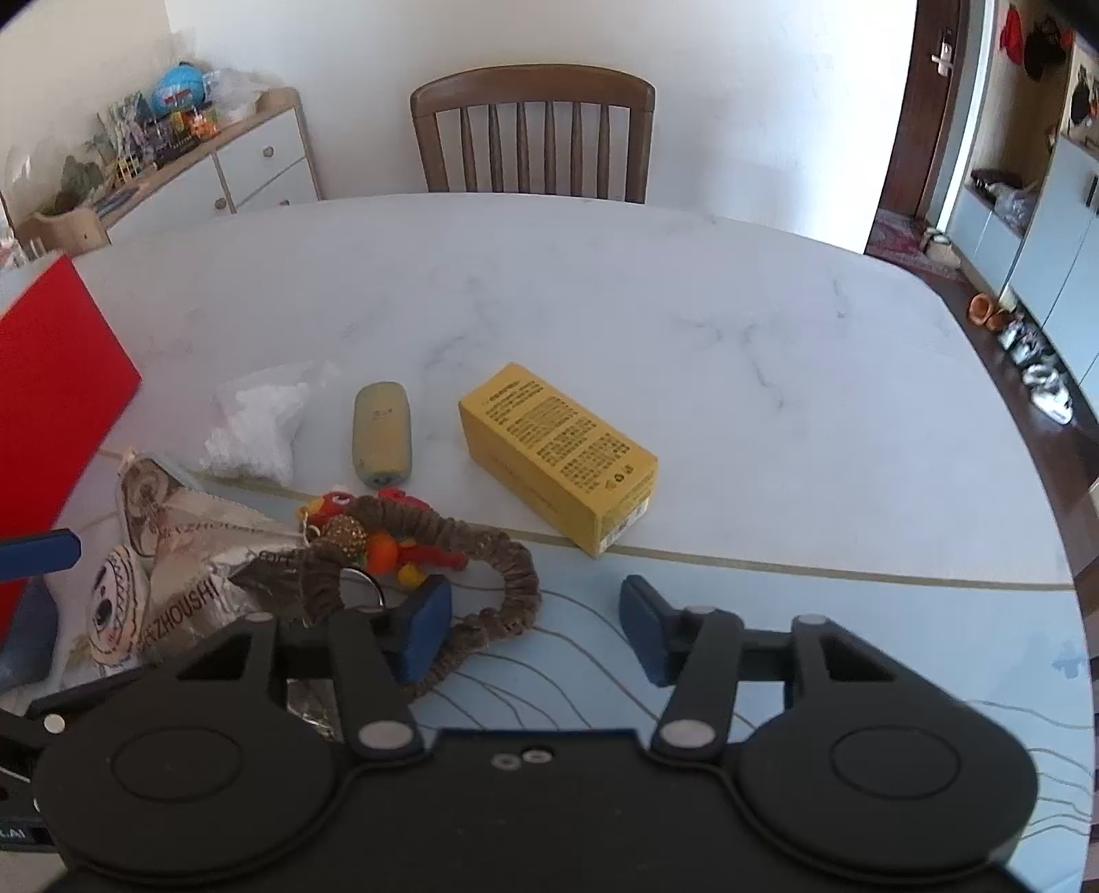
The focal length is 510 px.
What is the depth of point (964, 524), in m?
0.174
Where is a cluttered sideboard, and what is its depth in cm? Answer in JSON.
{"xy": [257, 162], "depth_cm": 79.0}
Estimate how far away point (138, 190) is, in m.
0.557
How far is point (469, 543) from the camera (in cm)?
16.0
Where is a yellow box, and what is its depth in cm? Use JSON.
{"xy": [555, 454], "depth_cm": 16.9}
